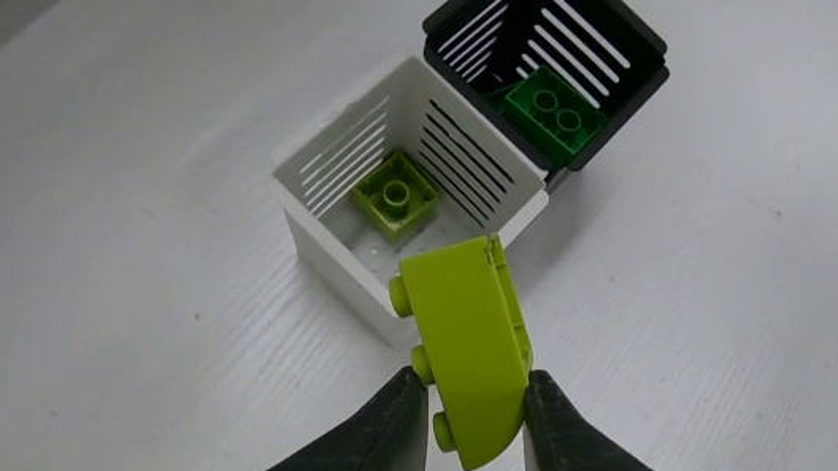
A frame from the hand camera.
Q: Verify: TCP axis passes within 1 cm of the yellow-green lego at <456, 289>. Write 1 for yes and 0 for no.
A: 0
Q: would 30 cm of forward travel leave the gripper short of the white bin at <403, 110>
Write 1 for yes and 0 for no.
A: 0
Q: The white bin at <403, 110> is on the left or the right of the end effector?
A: left
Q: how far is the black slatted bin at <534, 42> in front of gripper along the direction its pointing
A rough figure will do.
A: About 22 cm, forward only.
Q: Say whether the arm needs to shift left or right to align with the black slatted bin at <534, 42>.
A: Should be right.
